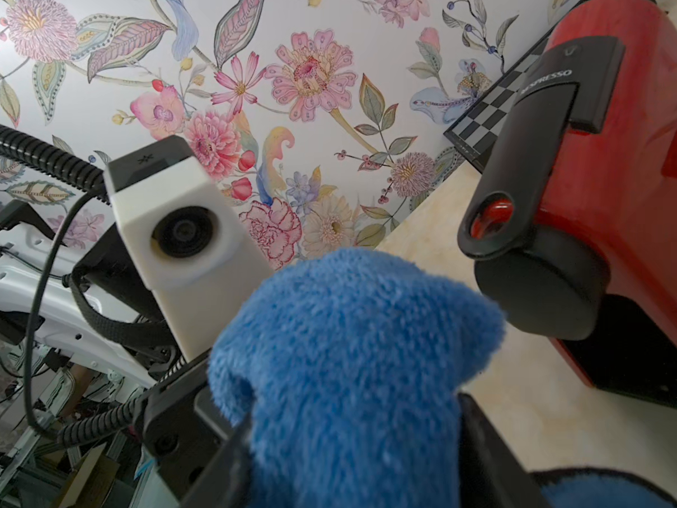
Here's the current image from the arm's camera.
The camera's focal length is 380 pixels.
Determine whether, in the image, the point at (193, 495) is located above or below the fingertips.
below

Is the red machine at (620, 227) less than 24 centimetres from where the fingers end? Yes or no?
yes

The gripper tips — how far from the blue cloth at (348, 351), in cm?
3.4 centimetres

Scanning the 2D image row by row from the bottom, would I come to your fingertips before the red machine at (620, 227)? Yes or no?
yes

